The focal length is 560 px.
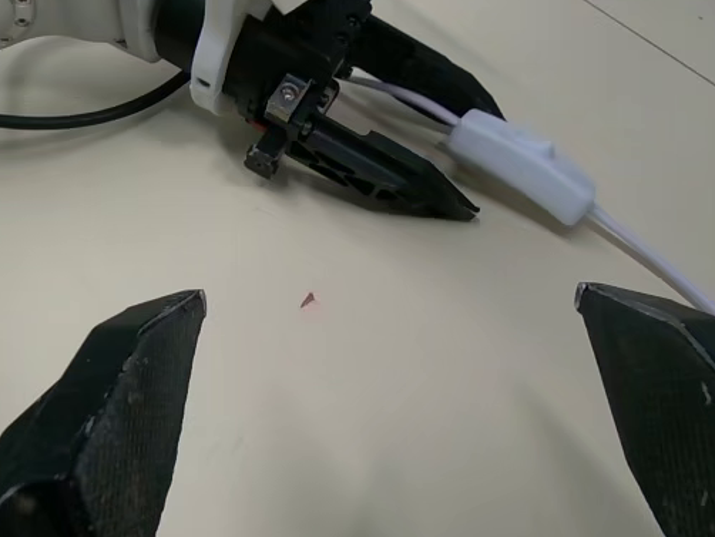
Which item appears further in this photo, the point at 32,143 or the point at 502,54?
the point at 502,54

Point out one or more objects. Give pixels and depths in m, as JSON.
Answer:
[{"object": "switch", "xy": [524, 168], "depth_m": 0.211}]

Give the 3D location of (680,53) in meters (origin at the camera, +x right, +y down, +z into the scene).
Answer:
(0.164, -0.110, 0.287)

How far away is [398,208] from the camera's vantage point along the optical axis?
0.220 m

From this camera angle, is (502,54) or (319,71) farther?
(502,54)

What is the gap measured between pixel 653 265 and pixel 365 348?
11.3 cm

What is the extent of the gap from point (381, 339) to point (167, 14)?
0.136 metres

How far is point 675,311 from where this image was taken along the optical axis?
8.0 cm

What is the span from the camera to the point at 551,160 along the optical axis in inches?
8.29

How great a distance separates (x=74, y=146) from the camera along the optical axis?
0.226m

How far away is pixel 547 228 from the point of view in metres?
0.219

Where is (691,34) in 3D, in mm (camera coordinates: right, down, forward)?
(176, -123, 297)

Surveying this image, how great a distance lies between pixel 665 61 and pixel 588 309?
0.789ft

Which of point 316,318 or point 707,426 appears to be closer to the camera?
point 707,426

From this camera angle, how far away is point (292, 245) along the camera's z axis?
20.9 centimetres

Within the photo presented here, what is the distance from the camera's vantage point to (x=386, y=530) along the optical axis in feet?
0.513

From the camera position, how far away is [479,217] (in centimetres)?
22.0
